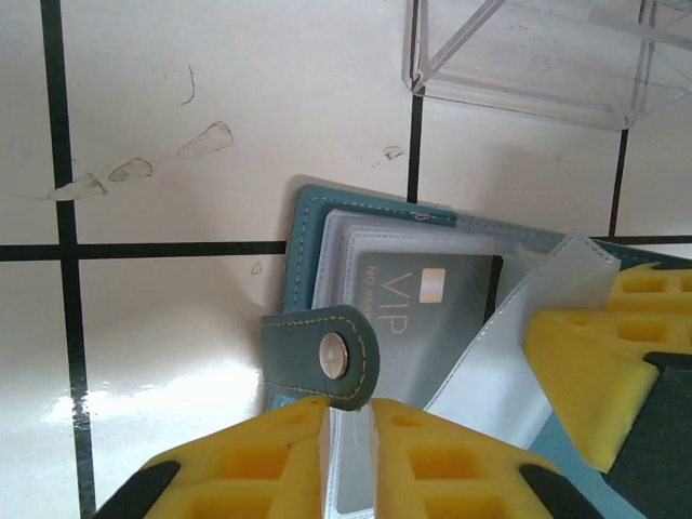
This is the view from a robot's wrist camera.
**What's the spatial distance between the surface at (541,235) and the surface at (281,105)?**
Approx. 11 cm.

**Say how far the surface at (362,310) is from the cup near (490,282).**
Not visible.

**Please estimate how far the card holder near (306,233) lies from the surface at (577,55).**
Approx. 12 cm.

